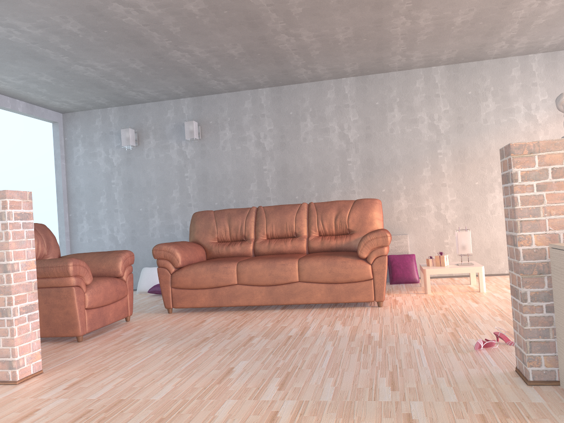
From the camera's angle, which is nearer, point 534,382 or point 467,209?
point 534,382

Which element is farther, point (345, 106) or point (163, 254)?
point (345, 106)

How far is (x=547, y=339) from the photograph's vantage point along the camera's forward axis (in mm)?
2105

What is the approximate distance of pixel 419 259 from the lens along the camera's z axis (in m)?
5.74

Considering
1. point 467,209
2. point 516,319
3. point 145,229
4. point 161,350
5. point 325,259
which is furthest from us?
point 145,229

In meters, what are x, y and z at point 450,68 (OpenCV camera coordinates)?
(1.96, -1.67, 5.68)

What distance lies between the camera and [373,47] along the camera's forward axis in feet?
16.2

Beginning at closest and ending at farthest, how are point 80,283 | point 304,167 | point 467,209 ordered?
1. point 80,283
2. point 467,209
3. point 304,167

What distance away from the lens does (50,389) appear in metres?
2.52

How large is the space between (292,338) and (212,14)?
2582 mm

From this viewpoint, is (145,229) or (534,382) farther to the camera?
(145,229)

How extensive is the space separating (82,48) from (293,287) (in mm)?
2868

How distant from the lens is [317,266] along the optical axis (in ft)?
13.8

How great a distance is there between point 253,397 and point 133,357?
3.85 ft

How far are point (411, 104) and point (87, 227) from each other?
14.8ft

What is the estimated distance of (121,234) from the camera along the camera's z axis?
21.4 feet

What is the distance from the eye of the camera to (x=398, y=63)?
5.51 m

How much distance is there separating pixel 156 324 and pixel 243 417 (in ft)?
7.49

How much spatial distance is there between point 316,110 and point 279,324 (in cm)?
312

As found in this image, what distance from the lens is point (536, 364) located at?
6.93ft

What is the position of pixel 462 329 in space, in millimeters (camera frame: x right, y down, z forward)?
(1175, 769, 3181)

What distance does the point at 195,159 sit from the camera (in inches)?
249

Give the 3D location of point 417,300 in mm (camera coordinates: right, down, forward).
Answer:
(1208, 791, 4344)
